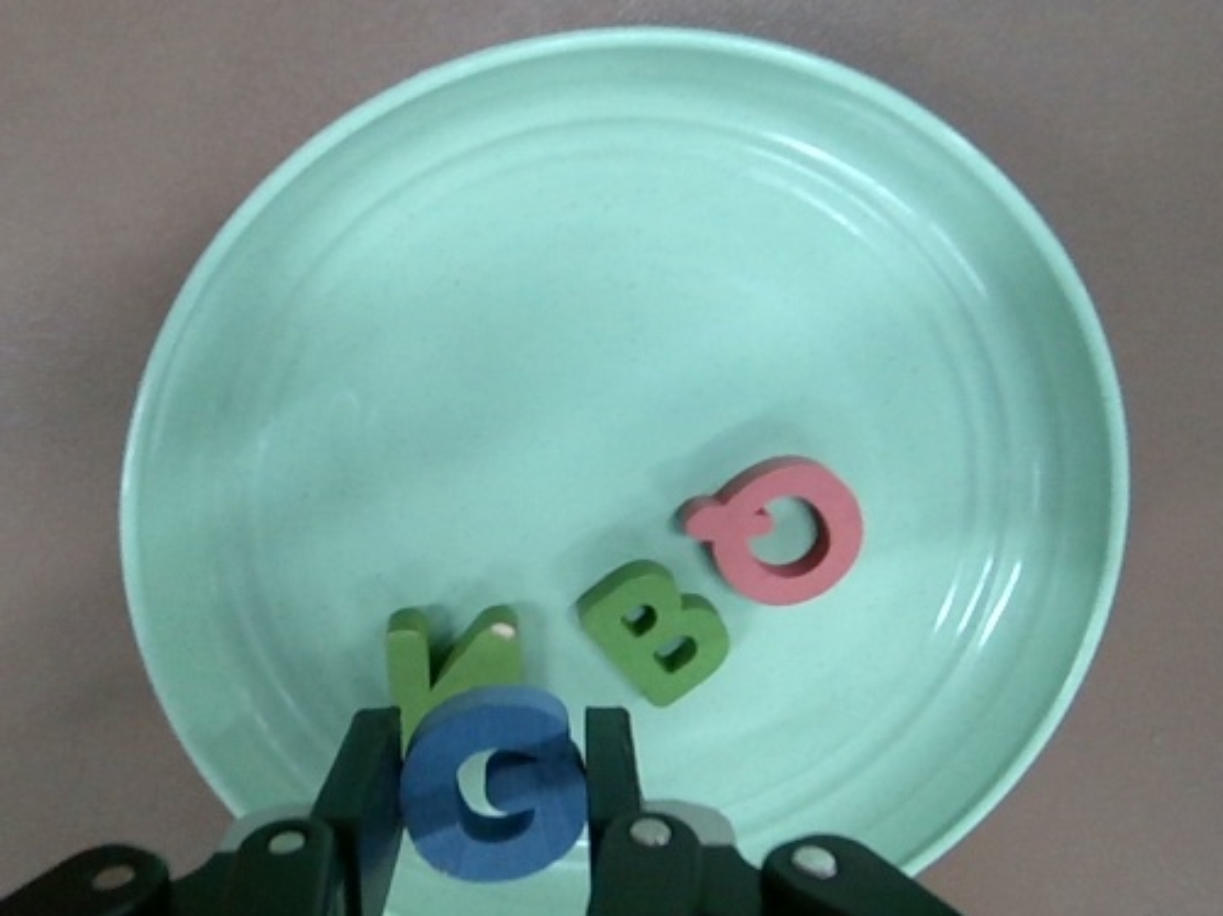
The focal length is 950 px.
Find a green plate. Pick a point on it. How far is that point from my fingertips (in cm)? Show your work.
Where the fingertips would meet: pixel (489, 758), depth ≈ 16.4 cm
Green plate: pixel (572, 313), depth ≈ 19.4 cm
Forward = object depth - fingertip depth = 19.4 - 16.4 = 3.0 cm
Right of the fingertips ≈ 1.5 cm
Down from the fingertips ≈ -8.0 cm
Total distance = √(forward² + right² + down²) = √(3.0² + 1.5² + (-8.0)²) = 8.7 cm
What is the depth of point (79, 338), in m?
0.194
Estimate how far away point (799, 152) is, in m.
0.179
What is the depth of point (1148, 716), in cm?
22.9
